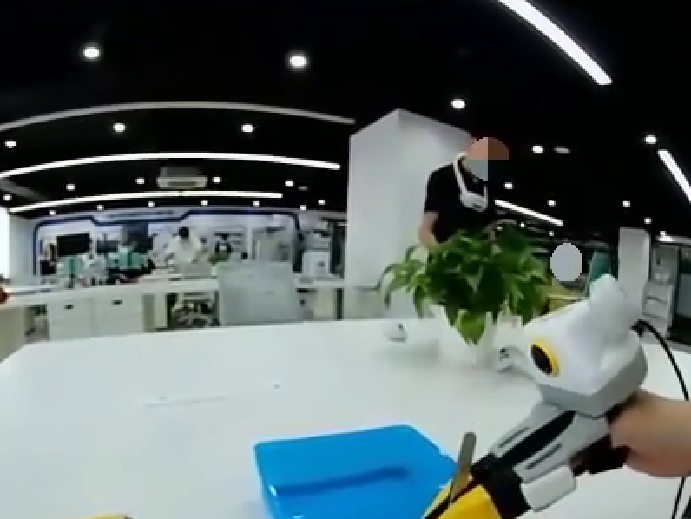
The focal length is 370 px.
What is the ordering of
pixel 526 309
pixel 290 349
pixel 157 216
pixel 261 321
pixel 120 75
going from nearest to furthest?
pixel 526 309 → pixel 290 349 → pixel 261 321 → pixel 120 75 → pixel 157 216

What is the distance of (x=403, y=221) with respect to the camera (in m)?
3.327

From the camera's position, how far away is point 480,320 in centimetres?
72.3

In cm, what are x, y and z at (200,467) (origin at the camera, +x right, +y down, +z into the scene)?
(-15.9, 21.7, 32.5)

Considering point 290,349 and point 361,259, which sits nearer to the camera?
point 290,349

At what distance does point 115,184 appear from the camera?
15.684ft

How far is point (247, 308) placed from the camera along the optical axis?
5.922ft

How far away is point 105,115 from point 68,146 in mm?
1052

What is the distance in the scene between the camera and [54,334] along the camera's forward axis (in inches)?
78.56

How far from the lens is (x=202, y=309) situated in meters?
4.390

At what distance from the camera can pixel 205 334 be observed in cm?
101.1

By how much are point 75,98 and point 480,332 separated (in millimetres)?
4007

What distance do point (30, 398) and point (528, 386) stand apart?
96.0cm

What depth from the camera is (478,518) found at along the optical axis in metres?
0.166

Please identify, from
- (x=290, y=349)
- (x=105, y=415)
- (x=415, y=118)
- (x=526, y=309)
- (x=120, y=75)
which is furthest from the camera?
(x=415, y=118)

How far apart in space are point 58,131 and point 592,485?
5.106 m

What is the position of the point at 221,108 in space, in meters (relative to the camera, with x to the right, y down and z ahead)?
(-1.315, -1.737, 3.661)

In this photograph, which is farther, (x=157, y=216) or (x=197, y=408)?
(x=157, y=216)

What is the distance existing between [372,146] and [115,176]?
387.4cm

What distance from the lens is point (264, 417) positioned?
1.553ft

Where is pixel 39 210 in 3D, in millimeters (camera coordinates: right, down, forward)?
(-5000, -1197, 4522)

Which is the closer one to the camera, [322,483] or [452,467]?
[452,467]

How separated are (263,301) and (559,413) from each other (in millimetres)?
1774
